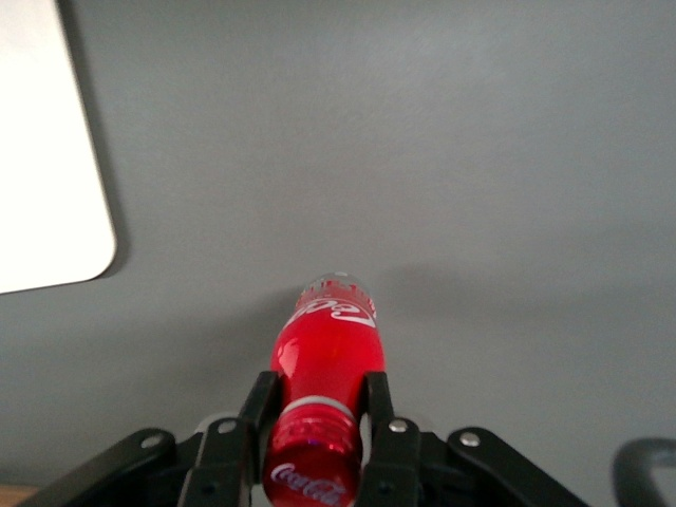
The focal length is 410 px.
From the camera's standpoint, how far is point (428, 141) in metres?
0.37

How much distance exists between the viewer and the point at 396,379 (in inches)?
15.94

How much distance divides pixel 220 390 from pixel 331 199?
0.21m

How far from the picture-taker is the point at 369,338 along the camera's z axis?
167 mm

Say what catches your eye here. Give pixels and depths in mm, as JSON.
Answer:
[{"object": "bottle", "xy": [324, 343], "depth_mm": 154}]

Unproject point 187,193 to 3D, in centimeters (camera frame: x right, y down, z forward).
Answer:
(-13.9, -5.4, 36.3)

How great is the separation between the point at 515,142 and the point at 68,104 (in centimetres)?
39.6

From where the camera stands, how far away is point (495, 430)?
422 mm

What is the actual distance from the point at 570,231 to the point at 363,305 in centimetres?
29.3

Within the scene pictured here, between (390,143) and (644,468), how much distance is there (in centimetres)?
44.9

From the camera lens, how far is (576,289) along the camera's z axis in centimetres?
40.5

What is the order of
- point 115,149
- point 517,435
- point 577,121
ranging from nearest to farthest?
point 115,149 → point 577,121 → point 517,435

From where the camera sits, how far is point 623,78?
1.237 feet

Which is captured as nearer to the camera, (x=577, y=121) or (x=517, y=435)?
(x=577, y=121)

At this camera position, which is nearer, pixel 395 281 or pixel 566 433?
pixel 395 281

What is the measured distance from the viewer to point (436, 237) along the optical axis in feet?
1.27

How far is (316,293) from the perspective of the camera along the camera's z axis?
203 mm

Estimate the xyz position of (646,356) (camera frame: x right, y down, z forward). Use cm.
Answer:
(31.9, 10.7, 42.2)
